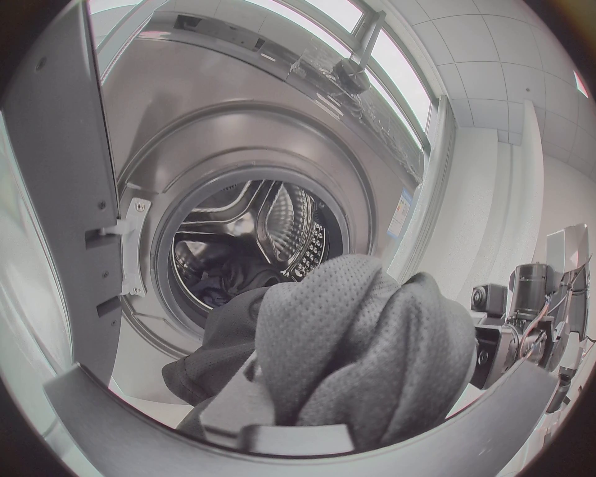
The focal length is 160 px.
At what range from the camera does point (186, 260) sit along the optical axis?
0.434m

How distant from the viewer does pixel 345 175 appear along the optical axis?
0.237 m

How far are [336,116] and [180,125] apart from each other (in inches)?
7.64

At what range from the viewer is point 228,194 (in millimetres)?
424

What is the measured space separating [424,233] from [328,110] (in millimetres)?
2123

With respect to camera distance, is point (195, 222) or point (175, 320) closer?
point (175, 320)

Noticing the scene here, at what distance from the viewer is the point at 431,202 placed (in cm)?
153.9

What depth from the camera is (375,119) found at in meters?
0.208

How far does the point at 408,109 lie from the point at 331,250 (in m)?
1.970

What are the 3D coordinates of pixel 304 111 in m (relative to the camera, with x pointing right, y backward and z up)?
(0.008, -0.171, 0.159)

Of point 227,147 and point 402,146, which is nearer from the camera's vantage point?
point 227,147

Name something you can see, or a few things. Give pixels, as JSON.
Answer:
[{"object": "bunched mesh cloth", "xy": [366, 341]}]

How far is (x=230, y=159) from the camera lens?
163 millimetres

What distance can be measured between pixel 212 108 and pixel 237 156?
62 millimetres

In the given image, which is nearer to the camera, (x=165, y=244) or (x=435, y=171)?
(x=165, y=244)

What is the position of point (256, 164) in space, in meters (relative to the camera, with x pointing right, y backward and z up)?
(-0.048, -0.176, 0.087)

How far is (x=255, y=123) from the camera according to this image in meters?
0.158

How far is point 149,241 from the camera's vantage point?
0.147 meters
